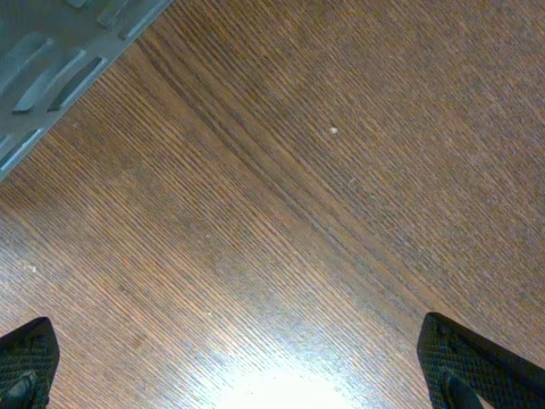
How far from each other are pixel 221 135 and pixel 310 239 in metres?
0.07

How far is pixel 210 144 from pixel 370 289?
116mm

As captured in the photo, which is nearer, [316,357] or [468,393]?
[468,393]

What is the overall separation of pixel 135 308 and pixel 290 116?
133 mm

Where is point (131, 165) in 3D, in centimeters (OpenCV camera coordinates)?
(-7.3, -2.0, 18.4)

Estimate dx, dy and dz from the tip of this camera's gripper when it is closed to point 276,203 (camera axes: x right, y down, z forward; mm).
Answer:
(11, -34, 98)

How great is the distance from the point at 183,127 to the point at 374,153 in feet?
0.32

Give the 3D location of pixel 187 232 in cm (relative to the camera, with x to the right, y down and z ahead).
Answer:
(-4.5, 1.5, 19.2)

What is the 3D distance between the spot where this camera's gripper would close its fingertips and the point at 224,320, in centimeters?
11.4

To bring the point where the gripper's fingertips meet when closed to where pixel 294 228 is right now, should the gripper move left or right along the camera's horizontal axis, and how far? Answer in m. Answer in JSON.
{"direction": "right", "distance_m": 0.021}

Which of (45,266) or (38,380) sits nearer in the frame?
(38,380)

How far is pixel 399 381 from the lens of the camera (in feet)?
0.71

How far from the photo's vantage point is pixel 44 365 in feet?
0.28

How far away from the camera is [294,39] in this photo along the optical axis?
0.586ft

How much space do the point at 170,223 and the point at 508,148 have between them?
17.7 centimetres

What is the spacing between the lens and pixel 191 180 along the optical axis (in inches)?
7.38

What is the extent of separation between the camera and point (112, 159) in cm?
18.3

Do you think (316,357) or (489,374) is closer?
(489,374)

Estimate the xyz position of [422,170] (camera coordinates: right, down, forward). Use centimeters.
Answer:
(7.6, -1.7, 19.5)

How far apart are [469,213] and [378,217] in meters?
0.05

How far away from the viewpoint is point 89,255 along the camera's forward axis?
7.51 inches

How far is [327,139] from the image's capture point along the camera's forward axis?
189mm

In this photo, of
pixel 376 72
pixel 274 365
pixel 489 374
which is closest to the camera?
pixel 489 374

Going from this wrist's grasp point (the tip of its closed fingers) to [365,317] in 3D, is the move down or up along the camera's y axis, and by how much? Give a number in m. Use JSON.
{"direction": "down", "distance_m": 0.029}

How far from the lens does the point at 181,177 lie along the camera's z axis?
0.19m

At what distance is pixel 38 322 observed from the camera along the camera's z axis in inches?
3.29

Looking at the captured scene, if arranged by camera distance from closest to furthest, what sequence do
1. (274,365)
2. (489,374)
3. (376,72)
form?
(489,374) → (376,72) → (274,365)
